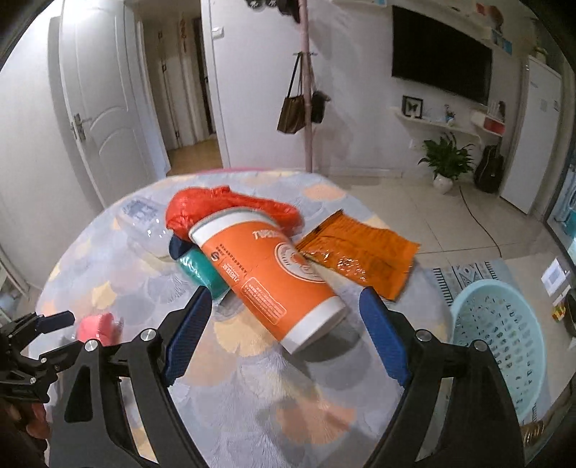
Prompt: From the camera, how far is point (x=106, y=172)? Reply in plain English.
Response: The depth is 111.2 cm.

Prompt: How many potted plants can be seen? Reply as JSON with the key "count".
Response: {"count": 1}

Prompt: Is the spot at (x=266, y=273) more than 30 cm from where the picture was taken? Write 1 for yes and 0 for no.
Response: 0

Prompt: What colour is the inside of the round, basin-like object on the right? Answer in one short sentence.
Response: It is pale teal.

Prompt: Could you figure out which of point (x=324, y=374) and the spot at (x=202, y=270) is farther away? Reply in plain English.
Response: The spot at (x=202, y=270) is more distant.

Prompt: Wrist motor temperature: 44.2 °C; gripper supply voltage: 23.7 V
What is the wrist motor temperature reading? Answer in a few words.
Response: 44.2 °C

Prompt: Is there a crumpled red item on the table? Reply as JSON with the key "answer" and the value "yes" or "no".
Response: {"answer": "yes"}

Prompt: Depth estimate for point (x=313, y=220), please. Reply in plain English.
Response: Estimated at 26.1 cm.

